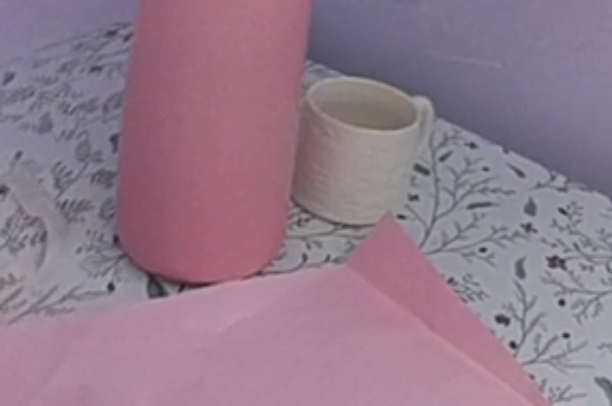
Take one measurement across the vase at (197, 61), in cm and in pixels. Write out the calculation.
True size ~ 10.3 cm
Endpoints: (130, 54), (303, 73)
Size in pixels = sqrt((303 - 130)**2 + (73 - 54)**2) = 174 px
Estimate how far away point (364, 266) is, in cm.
51.3
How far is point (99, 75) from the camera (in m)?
0.677
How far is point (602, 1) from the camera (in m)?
0.686
